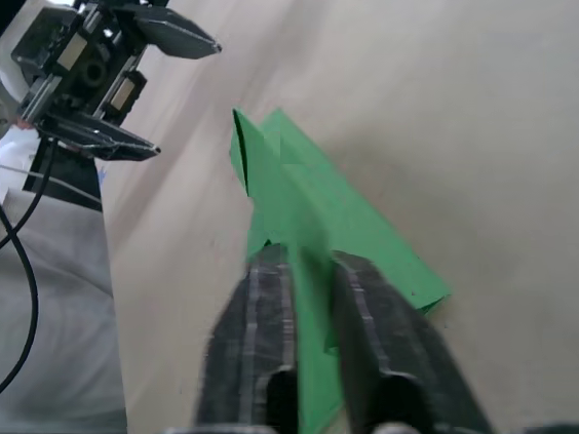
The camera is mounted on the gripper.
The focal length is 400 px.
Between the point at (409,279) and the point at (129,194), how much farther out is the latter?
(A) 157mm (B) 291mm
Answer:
B
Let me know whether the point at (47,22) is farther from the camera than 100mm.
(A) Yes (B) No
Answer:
A
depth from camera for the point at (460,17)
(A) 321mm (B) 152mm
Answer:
B
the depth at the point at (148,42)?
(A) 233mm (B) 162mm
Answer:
A
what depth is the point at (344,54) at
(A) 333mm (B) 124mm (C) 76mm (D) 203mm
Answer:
D
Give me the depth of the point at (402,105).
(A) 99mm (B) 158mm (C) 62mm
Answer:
B
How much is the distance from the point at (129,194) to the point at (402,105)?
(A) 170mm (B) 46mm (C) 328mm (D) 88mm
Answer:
C
